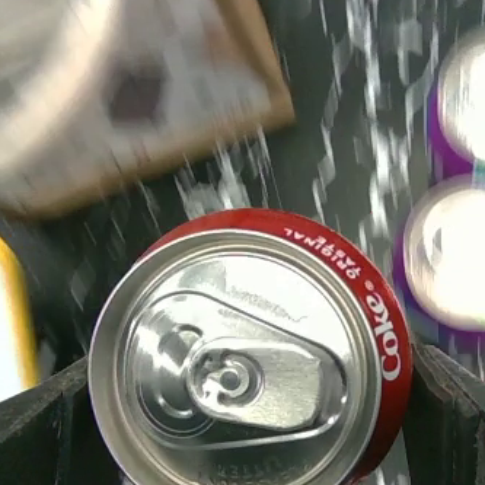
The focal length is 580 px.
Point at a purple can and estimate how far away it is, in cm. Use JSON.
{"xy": [476, 258], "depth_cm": 21.8}
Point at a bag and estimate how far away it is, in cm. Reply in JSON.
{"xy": [45, 117], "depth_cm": 26.4}
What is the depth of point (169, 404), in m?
0.102
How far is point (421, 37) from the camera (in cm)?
37.0
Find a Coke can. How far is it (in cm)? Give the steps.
Pixel: (249, 350)
Endpoints: (136, 484), (365, 256)
Apparent span = √((365 − 136)² + (484 − 256)²) = 323 px
Physical span ≈ 6.0 cm
Distance from the camera = focal length × physical span ÷ apparent span = 580 × 6.0 ÷ 323 = 10.8 cm
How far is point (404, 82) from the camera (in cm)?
36.6
